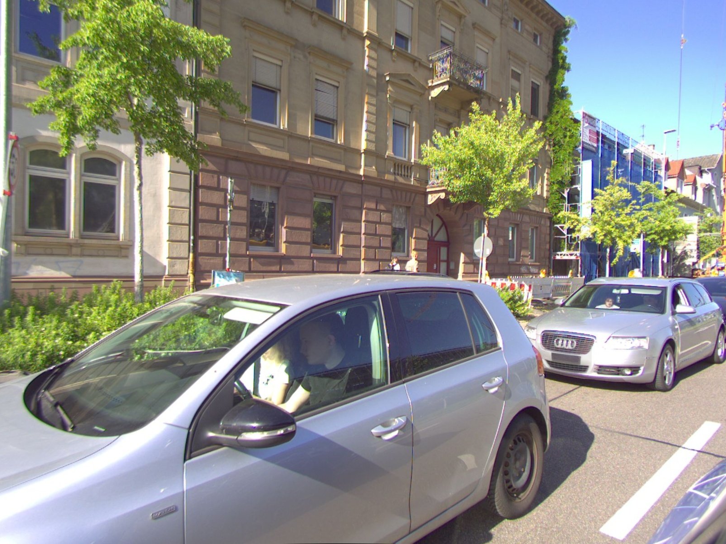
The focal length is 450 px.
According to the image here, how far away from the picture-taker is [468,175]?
13.2 m

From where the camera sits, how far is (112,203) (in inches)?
415

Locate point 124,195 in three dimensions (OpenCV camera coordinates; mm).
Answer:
(-5730, -1775, 10510)

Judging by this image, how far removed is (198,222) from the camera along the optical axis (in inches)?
460

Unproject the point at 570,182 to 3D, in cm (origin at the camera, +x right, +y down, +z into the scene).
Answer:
(1144, -479, 2544)

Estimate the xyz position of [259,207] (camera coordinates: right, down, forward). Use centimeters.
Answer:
(-306, -184, 1320)

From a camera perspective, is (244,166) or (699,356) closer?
(699,356)

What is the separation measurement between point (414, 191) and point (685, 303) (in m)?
11.7

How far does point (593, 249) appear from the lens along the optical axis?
2587 cm

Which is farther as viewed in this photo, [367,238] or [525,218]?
[525,218]

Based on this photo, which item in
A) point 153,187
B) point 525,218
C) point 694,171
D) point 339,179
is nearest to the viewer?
point 153,187

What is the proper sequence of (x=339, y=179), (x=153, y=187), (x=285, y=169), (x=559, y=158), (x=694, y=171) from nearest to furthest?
(x=153, y=187), (x=285, y=169), (x=339, y=179), (x=559, y=158), (x=694, y=171)

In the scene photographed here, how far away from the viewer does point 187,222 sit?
453 inches

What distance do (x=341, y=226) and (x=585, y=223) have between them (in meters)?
12.9

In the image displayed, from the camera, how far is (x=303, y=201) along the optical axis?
14.0 m

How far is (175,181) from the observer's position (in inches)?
443

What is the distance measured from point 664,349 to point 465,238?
47.1 ft

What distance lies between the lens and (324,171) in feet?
47.6

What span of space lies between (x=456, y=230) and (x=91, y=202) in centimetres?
1443

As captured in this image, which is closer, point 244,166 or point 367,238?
point 244,166

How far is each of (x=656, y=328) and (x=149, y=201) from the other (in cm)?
1060

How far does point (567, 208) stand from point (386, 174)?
10552mm

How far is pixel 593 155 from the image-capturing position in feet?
84.5
